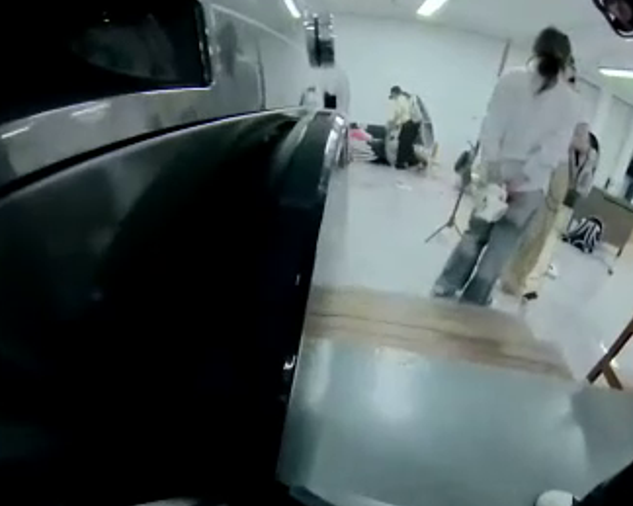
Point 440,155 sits 440.8cm from the camera.
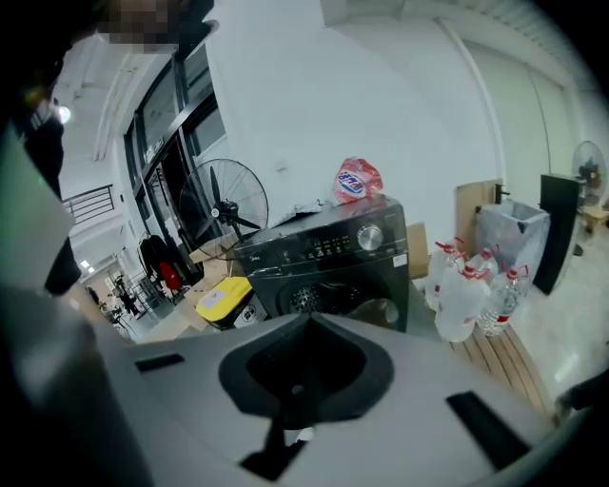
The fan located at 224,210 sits 98.6cm from the camera.
